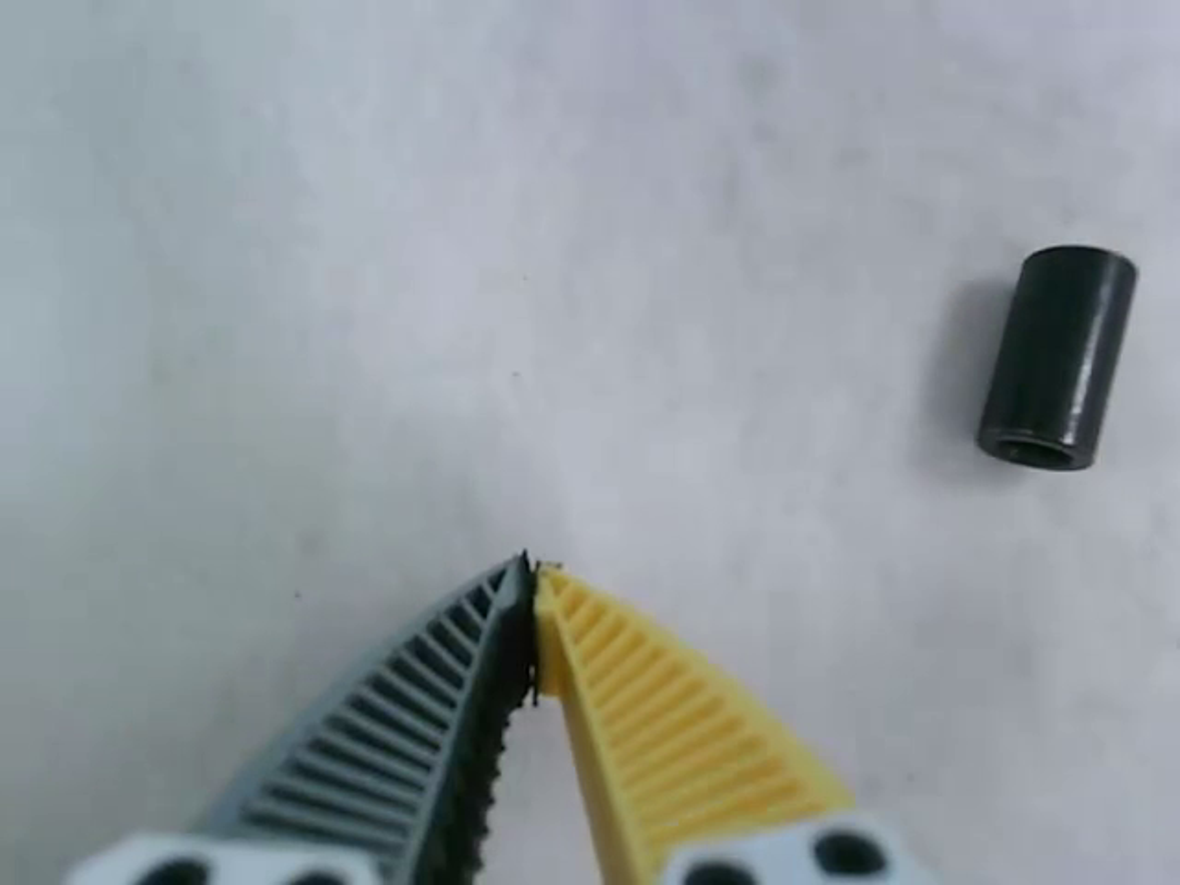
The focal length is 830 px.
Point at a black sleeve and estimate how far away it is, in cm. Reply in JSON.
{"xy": [1055, 358], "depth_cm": 13.5}
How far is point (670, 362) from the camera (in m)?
0.152
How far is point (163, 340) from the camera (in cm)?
15.7
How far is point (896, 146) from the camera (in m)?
0.158
